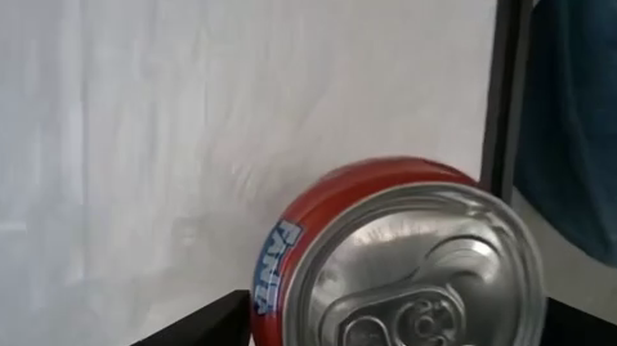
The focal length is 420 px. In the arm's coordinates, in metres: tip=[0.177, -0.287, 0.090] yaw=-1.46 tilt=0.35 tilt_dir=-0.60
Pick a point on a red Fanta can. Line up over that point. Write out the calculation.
Red Fanta can: at (396, 319)
Where the gripper would land: (379, 306)
Offset right in the image ≈ -0.005 m (measured in the arm's xy plane; from this camera angle, the point appears right of the landing spot)
Offset up in the image ≈ 0.004 m
Image right, in the arm's axes = (cos(yaw), sin(yaw)) = (cos(-1.46), sin(-1.46)) = (0.111, -0.994)
Image up, in the arm's axes = (-sin(yaw), cos(yaw)) = (0.994, 0.111)
Move = offset right * image right + offset up * image up = -0.005 * (0.111, -0.994) + 0.004 * (0.994, 0.111) = (0.003, 0.005) m
Goal = tip + move = (0.177, -0.287) + (0.003, 0.005) = (0.180, -0.282) m
Distance to move = sqrt(0.003^2 + 0.005^2) = 0.006 m
Lined up already (within 0.02 m)? 0.006 < 0.02, so yes
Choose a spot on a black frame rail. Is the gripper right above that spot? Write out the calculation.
Black frame rail: at (508, 103)
Where the gripper would land: (379, 306)
Offset right in the image ≈ 0.096 m
Offset up in the image ≈ 0.075 m
Image right, in the arm's axes = (cos(yaw), sin(yaw)) = (cos(-1.46), sin(-1.46)) = (0.111, -0.994)
Image up, in the arm's axes = (-sin(yaw), cos(yaw)) = (0.994, 0.111)
Move = offset right * image right + offset up * image up = 0.096 * (0.111, -0.994) + 0.075 * (0.994, 0.111) = (0.085, -0.087) m
Goal = tip + move = (0.177, -0.287) + (0.085, -0.087) = (0.262, -0.374) m
Distance to move = sqrt(0.085^2 + (-0.087)^2) = 0.122 m
Lined up (within 0.02 m)? 0.122 >= 0.02, so no
